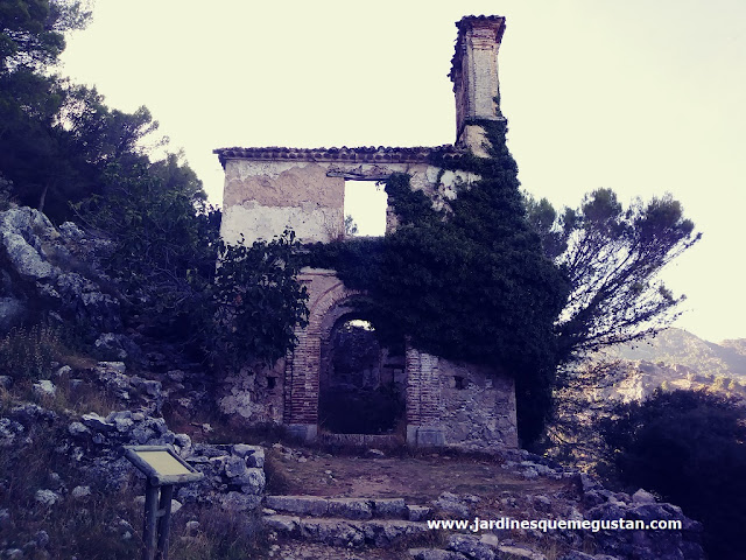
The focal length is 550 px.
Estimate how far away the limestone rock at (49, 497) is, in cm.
578.9
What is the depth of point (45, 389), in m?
7.713
